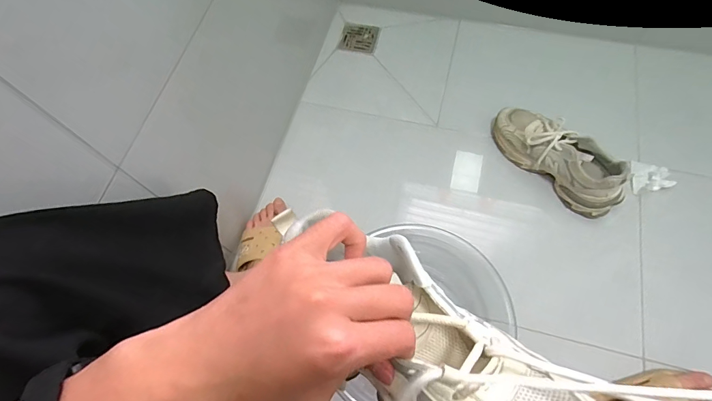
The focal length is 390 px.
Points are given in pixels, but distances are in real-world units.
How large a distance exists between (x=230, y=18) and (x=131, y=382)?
0.672 meters

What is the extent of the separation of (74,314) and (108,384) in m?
0.113

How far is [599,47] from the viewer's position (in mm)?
1001

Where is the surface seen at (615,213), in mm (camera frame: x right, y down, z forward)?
(555, 27, 828)

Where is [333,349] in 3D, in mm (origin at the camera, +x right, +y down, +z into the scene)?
(-10, 67, 173)

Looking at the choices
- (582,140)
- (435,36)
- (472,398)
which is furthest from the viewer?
(435,36)

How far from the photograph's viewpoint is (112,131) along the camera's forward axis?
22.60 inches

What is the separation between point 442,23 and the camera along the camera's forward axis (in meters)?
1.079

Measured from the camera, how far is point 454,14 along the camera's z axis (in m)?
1.124

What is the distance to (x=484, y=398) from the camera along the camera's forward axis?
229mm

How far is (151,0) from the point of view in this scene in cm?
53.5

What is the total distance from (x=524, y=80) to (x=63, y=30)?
3.191ft

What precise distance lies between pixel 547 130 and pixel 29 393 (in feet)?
2.830

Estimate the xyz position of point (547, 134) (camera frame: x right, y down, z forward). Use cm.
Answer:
(39.1, -13.6, 79.2)

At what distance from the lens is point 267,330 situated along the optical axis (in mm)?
184

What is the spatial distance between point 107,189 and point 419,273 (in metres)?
0.380

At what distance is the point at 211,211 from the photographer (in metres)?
0.559

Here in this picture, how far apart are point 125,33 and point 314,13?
22.63 inches

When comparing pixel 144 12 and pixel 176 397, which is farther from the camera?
pixel 144 12

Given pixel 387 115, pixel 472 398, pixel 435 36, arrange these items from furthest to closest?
1. pixel 435 36
2. pixel 387 115
3. pixel 472 398

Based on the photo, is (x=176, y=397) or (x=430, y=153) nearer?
(x=176, y=397)

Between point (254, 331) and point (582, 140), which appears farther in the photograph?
point (582, 140)

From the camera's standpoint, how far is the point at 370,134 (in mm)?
932
